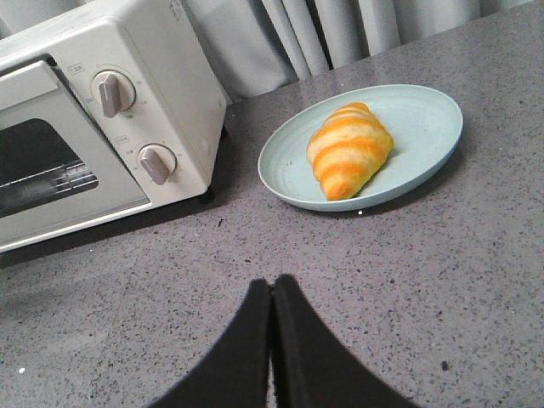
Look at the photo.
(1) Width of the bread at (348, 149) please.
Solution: About 80 mm.
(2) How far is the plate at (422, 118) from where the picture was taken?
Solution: About 431 mm.
